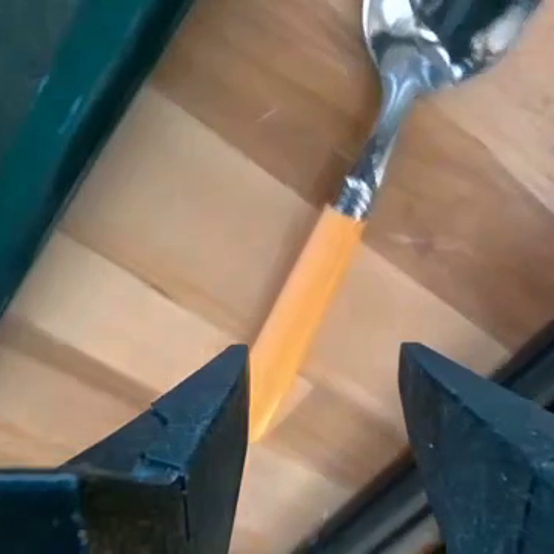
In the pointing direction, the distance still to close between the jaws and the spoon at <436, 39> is 4.9 centimeters.
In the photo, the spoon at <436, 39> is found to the right of the gripper.
